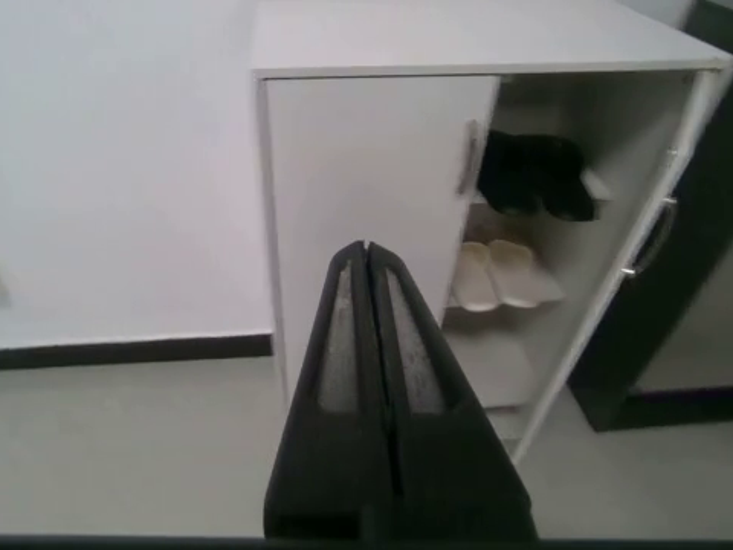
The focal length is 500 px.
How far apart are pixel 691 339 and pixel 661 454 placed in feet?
1.13

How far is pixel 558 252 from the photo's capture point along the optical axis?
3.118ft

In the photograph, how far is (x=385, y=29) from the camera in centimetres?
60.1

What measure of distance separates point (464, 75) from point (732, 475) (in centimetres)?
111.6

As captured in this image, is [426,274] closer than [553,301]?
Yes

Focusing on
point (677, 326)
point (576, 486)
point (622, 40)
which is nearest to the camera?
point (622, 40)

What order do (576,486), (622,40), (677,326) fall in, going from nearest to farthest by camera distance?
(622,40) < (677,326) < (576,486)

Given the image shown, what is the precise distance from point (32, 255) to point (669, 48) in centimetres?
107.1

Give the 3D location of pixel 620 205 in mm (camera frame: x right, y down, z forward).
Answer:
(373, -102, 775)

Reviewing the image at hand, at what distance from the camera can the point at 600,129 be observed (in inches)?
32.11

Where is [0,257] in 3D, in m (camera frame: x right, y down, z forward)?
(-0.713, -0.034, 0.919)

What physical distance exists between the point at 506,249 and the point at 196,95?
2.015 ft

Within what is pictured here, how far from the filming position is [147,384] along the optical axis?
3.685 ft

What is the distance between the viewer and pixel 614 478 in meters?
1.10

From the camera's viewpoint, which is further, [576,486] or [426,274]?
[576,486]

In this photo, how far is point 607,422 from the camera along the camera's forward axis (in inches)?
43.35

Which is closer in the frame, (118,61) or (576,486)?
(118,61)

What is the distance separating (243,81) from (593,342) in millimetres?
883

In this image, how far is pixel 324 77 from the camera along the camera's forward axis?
0.50m

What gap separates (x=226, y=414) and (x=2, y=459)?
47.1 centimetres

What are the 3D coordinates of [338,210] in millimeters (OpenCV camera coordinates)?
(-36, -79, 617)

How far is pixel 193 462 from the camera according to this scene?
101.5 centimetres

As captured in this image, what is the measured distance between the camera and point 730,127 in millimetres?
776
